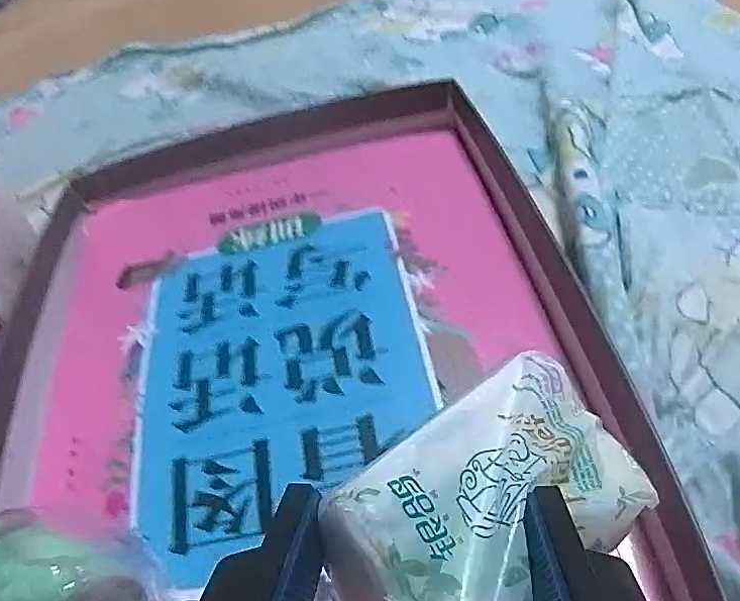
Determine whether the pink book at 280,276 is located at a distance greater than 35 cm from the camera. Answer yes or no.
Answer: No
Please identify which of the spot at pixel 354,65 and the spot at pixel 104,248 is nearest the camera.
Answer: spot at pixel 104,248
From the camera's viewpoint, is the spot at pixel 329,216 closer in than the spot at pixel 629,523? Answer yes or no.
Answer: No
